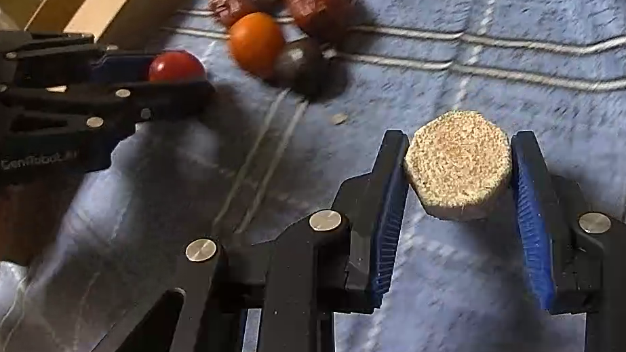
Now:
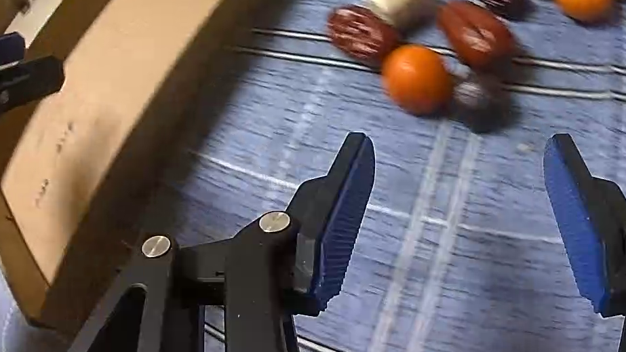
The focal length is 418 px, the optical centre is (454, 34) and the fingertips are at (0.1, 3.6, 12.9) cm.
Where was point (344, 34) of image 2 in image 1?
[216, 8]
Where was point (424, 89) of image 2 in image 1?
[254, 55]
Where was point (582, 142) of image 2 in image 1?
[399, 117]
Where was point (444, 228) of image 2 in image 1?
[256, 192]
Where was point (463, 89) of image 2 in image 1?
[288, 56]
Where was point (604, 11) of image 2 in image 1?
out of view
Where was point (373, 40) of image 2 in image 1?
[231, 11]
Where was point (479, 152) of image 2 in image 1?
[299, 120]
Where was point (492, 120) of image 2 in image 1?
[320, 89]
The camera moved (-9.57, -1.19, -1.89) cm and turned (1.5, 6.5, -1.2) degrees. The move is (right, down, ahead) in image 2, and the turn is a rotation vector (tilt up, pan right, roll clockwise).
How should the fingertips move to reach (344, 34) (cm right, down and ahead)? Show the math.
Same point in image 1: (216, 8)
Lens distortion: too large to triangulate
Depth by eye ≈ 20.5 cm
Right of the camera = (x - centre x) × depth / focal length = (344 - 454) × 20.5 / 418 = -5.4 cm
Down from the camera = (y - centre y) × depth / focal length = (34 - 34) × 20.5 / 418 = 0.0 cm
From the fingertips = (right, down, depth) - fingertips = (-5.4, 0.0, 20.5) - (0.1, 3.6, 12.9) = (-5.5, -3.6, 7.6) cm
Between the fingers? no
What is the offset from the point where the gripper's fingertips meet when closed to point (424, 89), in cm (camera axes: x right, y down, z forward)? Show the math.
Same point in image 1: (254, 55)
Lens distortion: too large to triangulate
Depth by eye ≈ 17.8 cm
Right of the camera = (x - centre x) × depth / focal length = (424 - 454) × 17.8 / 418 = -1.3 cm
Down from the camera = (y - centre y) × depth / focal length = (89 - 34) × 17.8 / 418 = 2.3 cm
From the fingertips = (right, down, depth) - fingertips = (-1.3, 2.3, 17.8) - (0.1, 3.6, 12.9) = (-1.4, -1.3, 4.9) cm
Between the fingers? no
